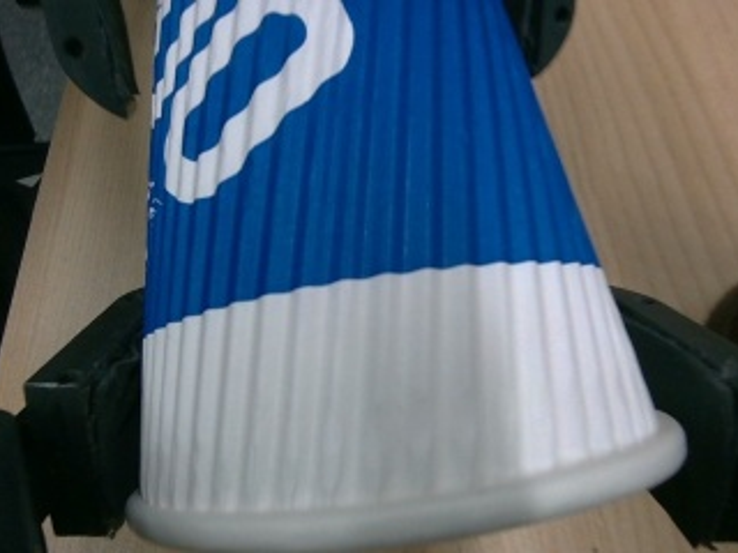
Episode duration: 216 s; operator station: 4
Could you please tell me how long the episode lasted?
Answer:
The episode lasted 216 seconds.
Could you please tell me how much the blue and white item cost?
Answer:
I'm sorry, but the photo doesn't show what it cost.
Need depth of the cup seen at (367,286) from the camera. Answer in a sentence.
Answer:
The distance between the lens and the cup seen at (367,286) is 52 millimetres.
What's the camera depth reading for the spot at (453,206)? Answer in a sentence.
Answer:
In this image, the depth of the spot at (453,206) is roughly 54 millimetres.
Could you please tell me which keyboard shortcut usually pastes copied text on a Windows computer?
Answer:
Ctrl + V
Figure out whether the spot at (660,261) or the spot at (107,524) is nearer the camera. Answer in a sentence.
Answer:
Between the spot at (107,524) and the spot at (660,261), the one more in the foreground is the spot at (107,524).
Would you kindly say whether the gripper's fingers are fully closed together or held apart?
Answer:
Held apart, around an object
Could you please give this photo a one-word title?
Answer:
Cup
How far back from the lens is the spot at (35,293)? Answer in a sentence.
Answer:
The spot at (35,293) is at a depth of 153 millimetres.
